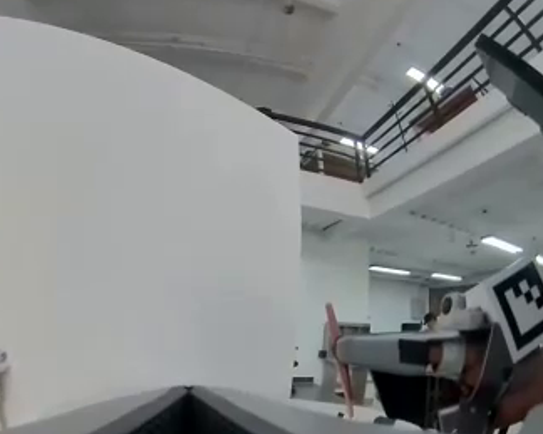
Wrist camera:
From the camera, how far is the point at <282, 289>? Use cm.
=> 110.8cm
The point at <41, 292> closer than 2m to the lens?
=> yes
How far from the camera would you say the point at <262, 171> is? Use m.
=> 1.273m
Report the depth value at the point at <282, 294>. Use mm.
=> 1100mm
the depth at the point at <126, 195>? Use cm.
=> 98.8cm
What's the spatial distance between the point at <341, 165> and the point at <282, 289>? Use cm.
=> 320.1cm
